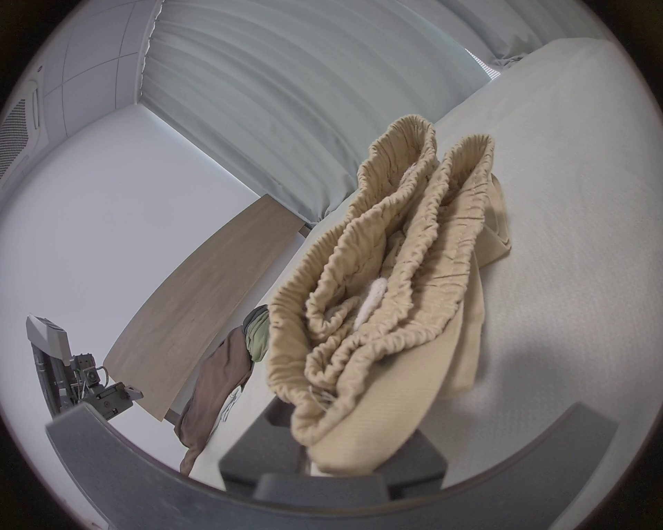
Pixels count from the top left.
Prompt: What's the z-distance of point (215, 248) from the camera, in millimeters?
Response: roughly 933 millimeters

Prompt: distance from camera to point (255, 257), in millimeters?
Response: roughly 1048 millimeters

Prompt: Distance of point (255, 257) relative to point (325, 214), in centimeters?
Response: roughly 56.3 centimeters

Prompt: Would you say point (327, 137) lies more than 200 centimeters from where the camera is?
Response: no

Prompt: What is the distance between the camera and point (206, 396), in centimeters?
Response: roughly 30.3 centimeters

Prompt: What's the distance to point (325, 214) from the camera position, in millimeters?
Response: roughly 1247 millimeters

